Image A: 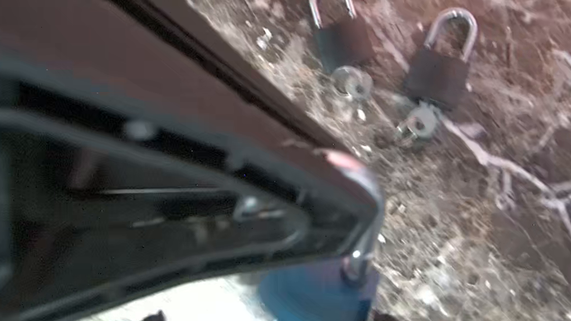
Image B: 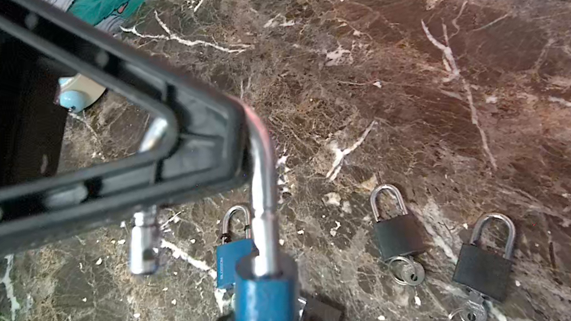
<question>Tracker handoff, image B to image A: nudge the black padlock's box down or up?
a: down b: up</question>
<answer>b</answer>
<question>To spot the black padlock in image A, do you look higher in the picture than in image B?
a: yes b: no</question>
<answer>a</answer>
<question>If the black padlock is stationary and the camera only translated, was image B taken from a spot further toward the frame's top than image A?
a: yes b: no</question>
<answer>a</answer>
